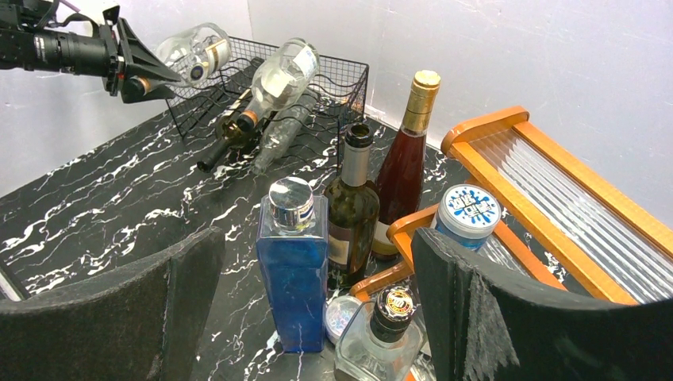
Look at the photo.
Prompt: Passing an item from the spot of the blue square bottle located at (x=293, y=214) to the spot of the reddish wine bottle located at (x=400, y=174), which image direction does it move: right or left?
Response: right

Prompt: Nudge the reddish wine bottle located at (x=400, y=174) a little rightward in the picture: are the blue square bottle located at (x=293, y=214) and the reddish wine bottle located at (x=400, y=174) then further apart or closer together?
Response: further apart

